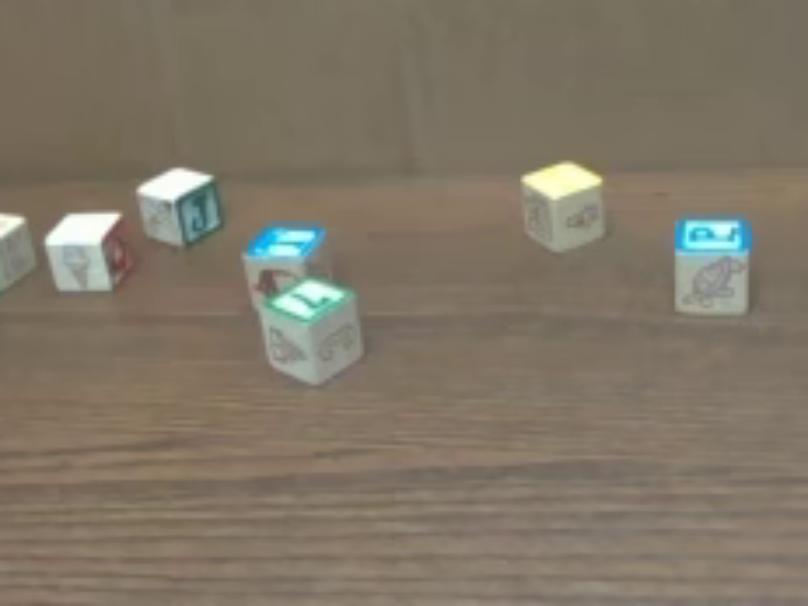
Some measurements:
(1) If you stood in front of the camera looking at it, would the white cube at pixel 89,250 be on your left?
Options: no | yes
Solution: no
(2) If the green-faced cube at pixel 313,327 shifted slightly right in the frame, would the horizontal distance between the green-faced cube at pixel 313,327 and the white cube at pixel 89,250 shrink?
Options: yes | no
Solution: no
